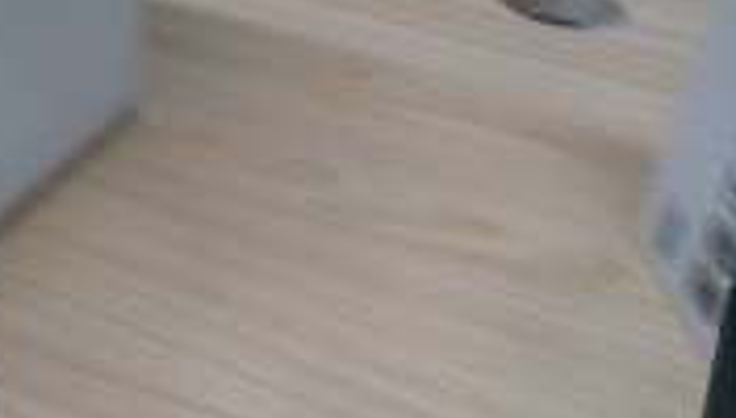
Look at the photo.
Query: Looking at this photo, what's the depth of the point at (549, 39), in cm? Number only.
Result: 35.9
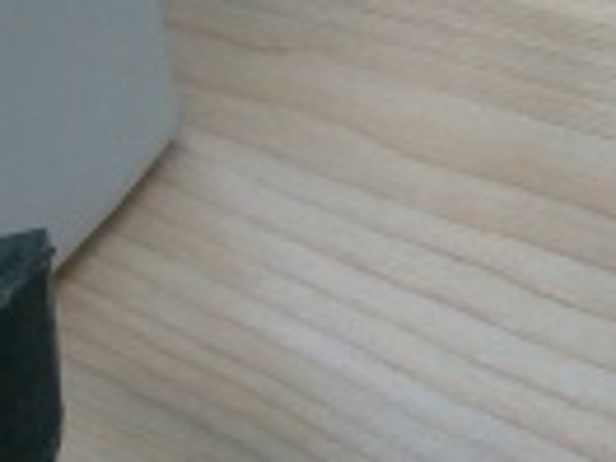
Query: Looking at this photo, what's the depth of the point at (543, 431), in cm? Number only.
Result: 14.2
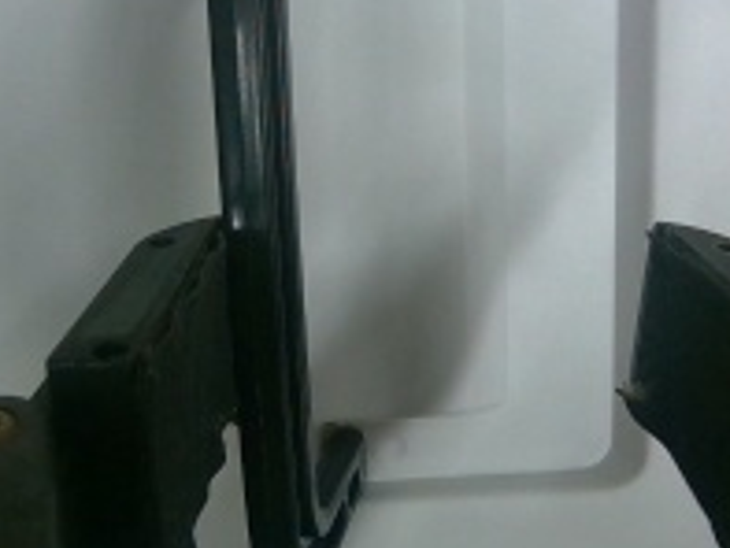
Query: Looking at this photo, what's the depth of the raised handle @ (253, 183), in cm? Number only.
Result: 8.6
